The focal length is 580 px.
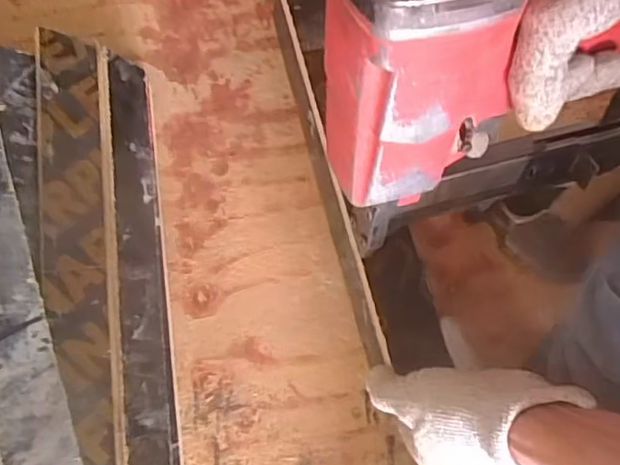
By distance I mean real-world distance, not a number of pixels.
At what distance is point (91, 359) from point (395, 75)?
0.30 metres

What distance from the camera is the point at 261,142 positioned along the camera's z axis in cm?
55.0

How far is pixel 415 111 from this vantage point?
289 millimetres

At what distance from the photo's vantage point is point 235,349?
0.50 meters

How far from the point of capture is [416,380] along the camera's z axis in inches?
15.25

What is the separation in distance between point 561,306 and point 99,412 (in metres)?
0.39

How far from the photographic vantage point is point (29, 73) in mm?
469

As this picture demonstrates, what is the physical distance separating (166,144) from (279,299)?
7.03 inches

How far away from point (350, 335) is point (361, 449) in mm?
96

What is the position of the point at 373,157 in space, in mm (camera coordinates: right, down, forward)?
(34, -39, 314)

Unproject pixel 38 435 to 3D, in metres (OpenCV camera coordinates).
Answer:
(-0.181, 0.136, 0.376)

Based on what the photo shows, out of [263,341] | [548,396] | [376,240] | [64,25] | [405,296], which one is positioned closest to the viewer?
[548,396]

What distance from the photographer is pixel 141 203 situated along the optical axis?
48.9cm

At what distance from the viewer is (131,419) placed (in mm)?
426

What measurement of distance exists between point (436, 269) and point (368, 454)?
0.17m

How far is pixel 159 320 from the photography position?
18.61 inches

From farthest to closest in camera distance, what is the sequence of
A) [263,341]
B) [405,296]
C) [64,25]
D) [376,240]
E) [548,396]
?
1. [64,25]
2. [263,341]
3. [405,296]
4. [376,240]
5. [548,396]

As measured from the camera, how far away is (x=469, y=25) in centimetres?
25.3

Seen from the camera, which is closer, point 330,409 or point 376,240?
point 376,240

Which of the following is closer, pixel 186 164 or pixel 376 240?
pixel 376 240

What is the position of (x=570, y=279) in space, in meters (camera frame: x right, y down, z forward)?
(0.227, 0.042, 0.517)

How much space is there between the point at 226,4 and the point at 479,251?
0.34 metres
